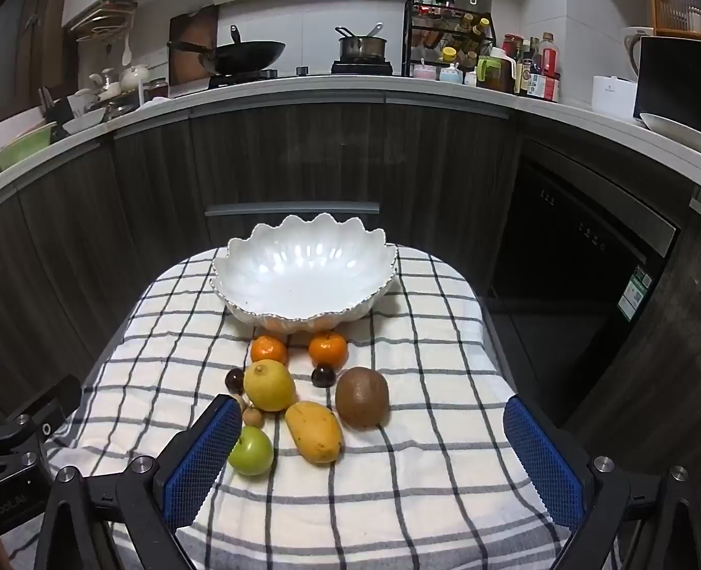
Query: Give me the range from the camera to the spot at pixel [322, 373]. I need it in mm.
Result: Looks like 354 mm.
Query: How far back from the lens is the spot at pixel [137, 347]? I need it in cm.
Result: It's about 40.6 cm away.
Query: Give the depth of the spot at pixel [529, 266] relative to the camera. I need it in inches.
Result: Its depth is about 29.9 in.
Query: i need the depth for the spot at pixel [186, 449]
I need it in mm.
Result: Close to 73 mm.
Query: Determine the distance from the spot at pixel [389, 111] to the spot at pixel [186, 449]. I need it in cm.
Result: Close to 89.9 cm.
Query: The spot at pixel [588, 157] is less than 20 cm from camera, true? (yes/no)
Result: no
